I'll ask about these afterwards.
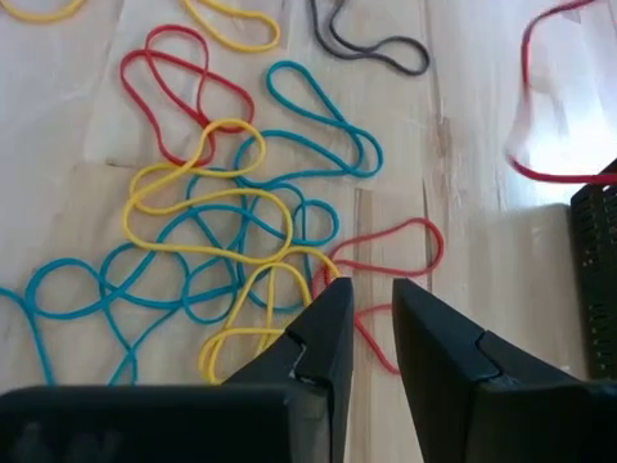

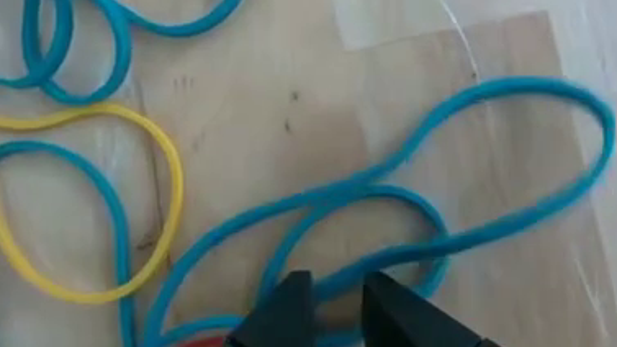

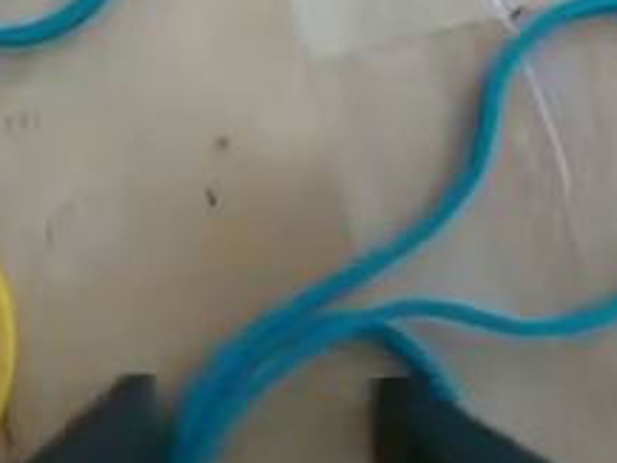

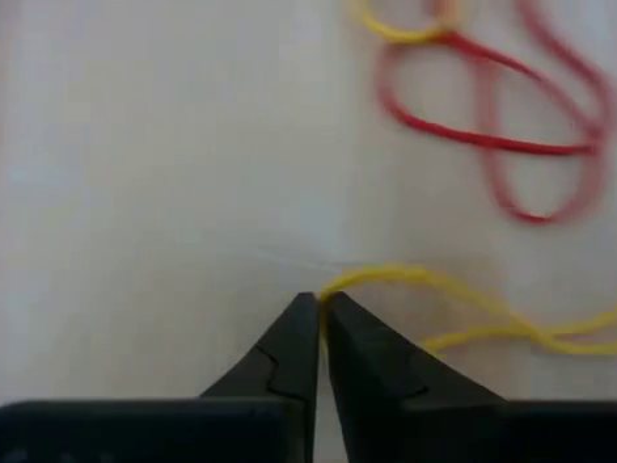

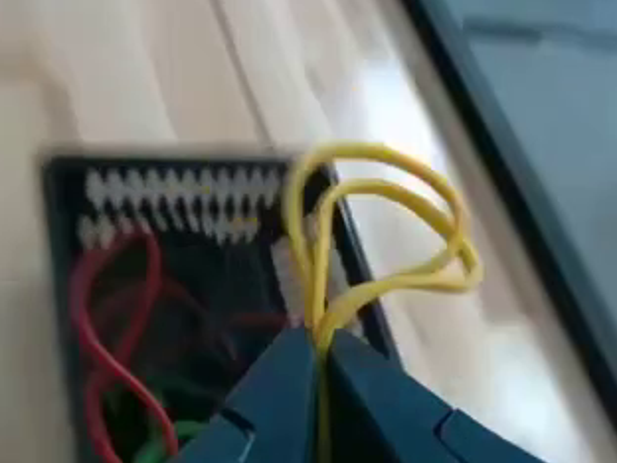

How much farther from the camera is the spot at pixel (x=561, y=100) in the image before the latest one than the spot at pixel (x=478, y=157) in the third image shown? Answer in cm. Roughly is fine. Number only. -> 4
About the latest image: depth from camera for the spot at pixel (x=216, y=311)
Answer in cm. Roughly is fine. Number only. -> 25
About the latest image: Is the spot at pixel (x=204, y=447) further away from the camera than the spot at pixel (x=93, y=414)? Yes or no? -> No.
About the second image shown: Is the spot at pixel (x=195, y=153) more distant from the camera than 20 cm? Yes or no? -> No.
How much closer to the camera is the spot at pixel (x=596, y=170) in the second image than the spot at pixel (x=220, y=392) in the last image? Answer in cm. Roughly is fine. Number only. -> 11
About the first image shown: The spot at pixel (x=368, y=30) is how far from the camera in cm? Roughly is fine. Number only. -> 27
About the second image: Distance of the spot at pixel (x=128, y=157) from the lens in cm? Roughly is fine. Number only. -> 11
